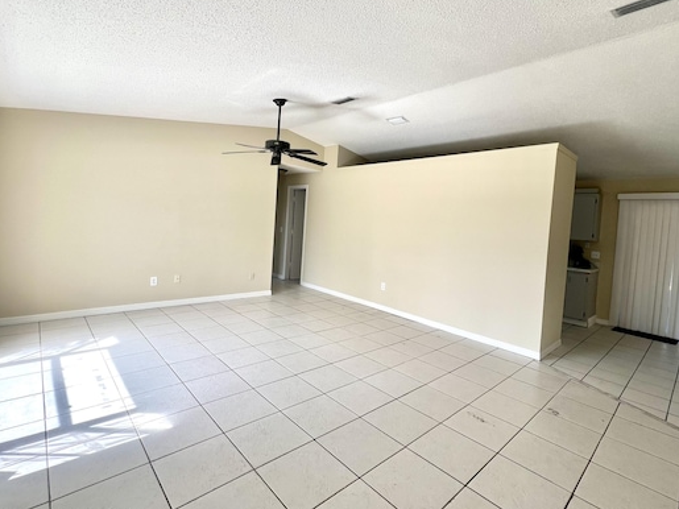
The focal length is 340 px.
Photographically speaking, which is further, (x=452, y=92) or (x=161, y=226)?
(x=161, y=226)

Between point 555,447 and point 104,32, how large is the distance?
169 inches

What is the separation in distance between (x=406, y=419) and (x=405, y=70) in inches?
117

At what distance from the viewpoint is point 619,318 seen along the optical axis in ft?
17.5

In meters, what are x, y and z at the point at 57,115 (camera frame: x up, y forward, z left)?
(1.71, 4.18, 3.42)

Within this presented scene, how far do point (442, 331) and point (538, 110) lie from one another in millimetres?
2994

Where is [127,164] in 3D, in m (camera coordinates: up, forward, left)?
(1.26, 4.70, 2.89)

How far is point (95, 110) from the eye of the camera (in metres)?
4.24

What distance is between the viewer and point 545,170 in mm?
3659

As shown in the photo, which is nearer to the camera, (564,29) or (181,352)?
(564,29)

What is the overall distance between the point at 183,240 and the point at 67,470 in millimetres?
3685

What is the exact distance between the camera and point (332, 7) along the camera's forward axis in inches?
81.7

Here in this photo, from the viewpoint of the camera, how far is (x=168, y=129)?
16.2ft

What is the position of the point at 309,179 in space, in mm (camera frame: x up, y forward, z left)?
(1572, 6924, 603)

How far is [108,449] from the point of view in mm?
2198

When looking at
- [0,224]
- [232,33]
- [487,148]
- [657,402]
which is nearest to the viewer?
[232,33]

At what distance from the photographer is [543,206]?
3693mm

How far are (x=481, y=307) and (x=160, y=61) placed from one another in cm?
436

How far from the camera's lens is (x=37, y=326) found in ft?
13.9

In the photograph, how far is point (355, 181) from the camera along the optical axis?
19.6ft

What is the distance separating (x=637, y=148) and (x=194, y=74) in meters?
5.21

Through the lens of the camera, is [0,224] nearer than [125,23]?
No

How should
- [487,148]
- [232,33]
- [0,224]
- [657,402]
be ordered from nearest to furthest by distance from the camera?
[232,33] < [657,402] < [0,224] < [487,148]
